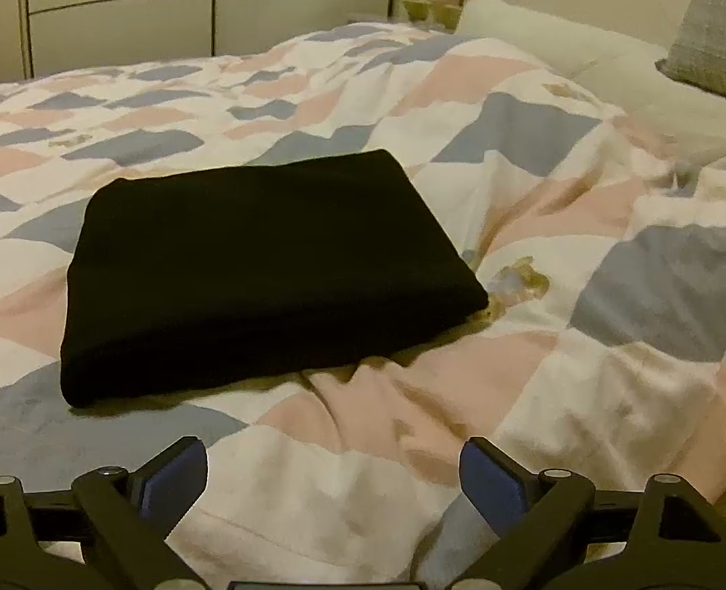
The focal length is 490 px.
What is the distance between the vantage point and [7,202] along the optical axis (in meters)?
0.51

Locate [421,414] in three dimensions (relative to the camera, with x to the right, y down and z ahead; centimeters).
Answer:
(3.4, 6.9, 28.5)

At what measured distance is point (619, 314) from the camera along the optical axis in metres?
0.32

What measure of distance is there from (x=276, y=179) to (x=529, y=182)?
24.7 centimetres

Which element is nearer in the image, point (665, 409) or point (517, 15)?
point (665, 409)

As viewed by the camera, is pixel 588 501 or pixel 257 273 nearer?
pixel 588 501

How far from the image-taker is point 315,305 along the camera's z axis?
0.30 m

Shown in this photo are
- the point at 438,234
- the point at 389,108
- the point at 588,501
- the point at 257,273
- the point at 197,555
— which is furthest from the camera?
the point at 389,108

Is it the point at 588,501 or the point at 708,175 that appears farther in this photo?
the point at 708,175

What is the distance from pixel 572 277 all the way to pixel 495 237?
9.7cm

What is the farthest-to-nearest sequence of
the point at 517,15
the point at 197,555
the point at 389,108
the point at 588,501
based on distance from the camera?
the point at 517,15, the point at 389,108, the point at 197,555, the point at 588,501

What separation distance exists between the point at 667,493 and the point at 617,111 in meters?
0.61

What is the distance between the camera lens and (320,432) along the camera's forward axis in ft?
0.87

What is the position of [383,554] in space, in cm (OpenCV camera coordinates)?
(1.2, 12.8, 22.5)

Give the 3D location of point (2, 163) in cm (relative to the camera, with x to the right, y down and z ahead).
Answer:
(-53.7, -21.2, 59.8)

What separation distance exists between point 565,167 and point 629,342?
239 millimetres

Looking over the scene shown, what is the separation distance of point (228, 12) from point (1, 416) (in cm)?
220.9

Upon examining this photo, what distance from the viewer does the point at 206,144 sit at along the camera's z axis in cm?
66.3

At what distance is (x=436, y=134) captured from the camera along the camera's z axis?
538 mm

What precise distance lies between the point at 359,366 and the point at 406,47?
0.58 meters

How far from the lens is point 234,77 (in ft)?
3.36

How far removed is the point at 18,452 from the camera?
0.22 m

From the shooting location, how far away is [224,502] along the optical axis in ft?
0.73
